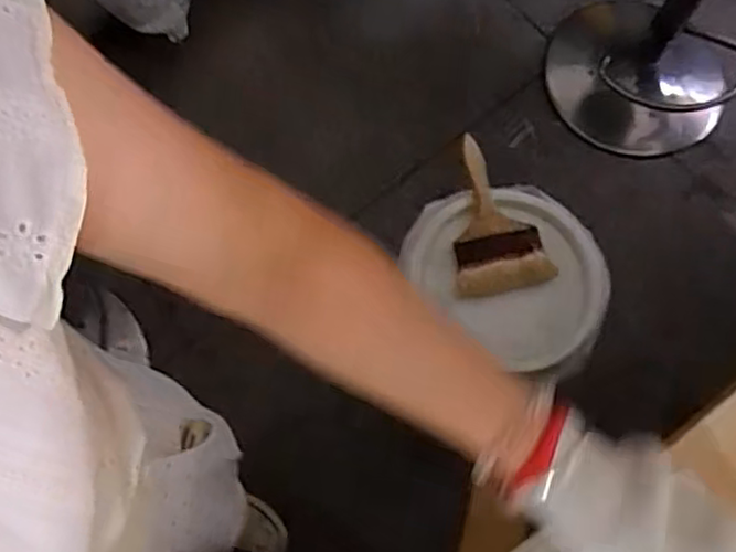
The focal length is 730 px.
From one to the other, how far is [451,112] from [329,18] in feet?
1.131

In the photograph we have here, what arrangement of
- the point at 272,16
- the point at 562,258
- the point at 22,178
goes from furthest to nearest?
the point at 272,16, the point at 562,258, the point at 22,178

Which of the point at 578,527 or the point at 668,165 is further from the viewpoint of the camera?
the point at 668,165

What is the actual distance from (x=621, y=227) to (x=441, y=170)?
15.30 inches

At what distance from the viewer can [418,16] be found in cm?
163.8

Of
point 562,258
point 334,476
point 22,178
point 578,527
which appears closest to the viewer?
point 22,178

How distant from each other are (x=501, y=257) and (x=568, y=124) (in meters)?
0.738

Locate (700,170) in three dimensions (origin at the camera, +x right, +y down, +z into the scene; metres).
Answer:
(0.707, -0.225, 1.580)

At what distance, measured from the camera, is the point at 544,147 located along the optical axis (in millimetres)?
1572

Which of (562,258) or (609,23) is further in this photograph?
(609,23)

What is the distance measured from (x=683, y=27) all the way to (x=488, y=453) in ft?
4.314

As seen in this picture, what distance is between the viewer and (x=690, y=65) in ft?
5.071

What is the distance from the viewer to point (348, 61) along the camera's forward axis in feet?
5.329

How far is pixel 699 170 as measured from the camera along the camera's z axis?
5.185 feet

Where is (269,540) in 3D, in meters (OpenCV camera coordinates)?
(-0.169, 0.454, 1.264)

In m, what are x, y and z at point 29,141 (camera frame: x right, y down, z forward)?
(-0.101, -0.040, 0.215)

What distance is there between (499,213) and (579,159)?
66.9 centimetres

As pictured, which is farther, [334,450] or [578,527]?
[334,450]

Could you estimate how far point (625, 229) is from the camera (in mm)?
1524

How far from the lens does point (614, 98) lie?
1.559 meters

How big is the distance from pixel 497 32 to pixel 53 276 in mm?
1536

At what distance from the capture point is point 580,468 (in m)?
0.393

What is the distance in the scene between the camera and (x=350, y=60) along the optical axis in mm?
1626
